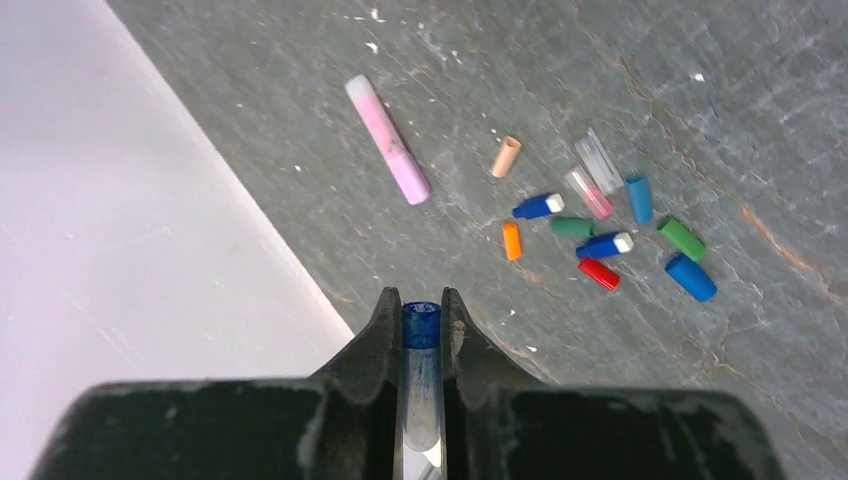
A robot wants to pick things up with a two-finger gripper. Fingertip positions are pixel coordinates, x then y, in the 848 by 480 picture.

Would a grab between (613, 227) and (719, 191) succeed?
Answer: No

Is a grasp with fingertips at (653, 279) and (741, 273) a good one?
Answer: Yes

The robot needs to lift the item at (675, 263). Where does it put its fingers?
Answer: [[647, 268], [733, 244]]

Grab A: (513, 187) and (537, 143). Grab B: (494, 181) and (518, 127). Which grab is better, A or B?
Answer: B

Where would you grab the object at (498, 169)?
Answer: [[499, 179], [516, 132]]

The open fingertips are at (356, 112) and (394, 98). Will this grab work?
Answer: Yes

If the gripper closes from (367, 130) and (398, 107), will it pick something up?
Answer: Yes

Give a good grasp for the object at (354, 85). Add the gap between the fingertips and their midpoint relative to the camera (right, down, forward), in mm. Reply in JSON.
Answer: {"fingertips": [[383, 166], [433, 155]], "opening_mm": 63, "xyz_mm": [-21, -70, 381]}

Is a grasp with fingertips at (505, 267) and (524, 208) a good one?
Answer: No

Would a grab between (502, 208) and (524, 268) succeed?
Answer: Yes

